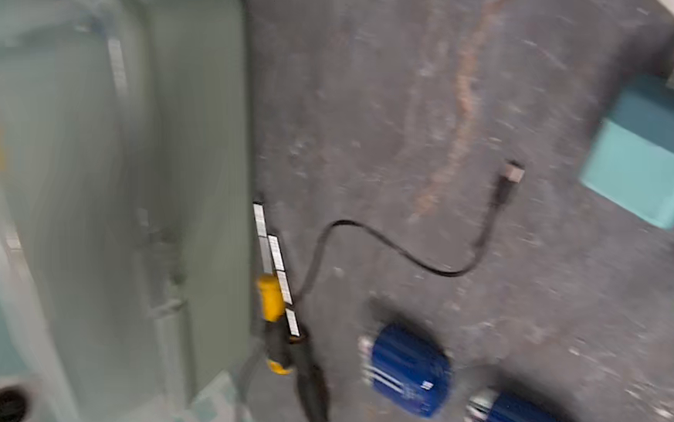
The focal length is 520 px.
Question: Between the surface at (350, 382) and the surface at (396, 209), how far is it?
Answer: 8.3 inches.

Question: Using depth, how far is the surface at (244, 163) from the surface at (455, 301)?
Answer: 8.9 inches.

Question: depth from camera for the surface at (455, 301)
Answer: 14.3 inches.

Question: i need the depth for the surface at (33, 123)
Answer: 13.1 inches.

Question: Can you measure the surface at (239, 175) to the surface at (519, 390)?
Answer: 11.2 inches.

